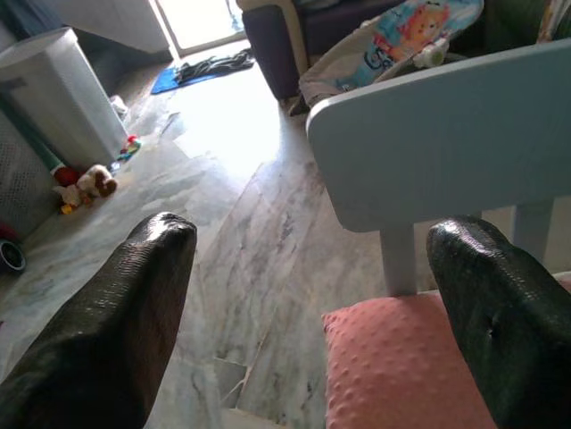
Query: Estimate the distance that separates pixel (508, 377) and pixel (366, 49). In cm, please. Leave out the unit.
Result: 151.8
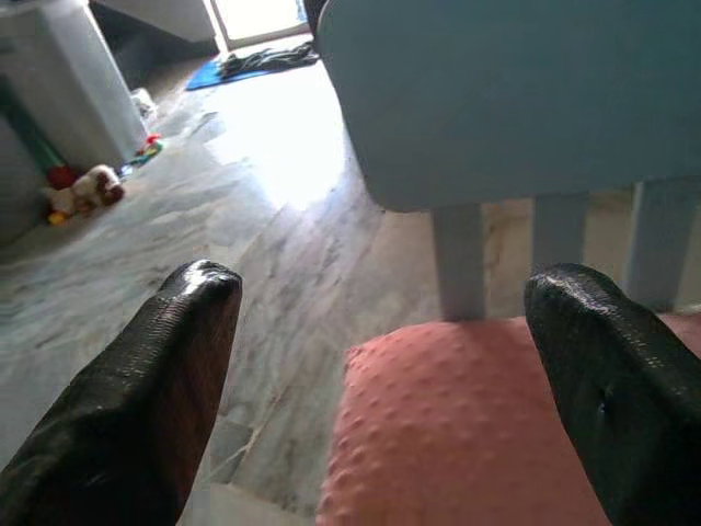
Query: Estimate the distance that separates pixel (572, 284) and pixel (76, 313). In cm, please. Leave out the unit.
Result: 124.7
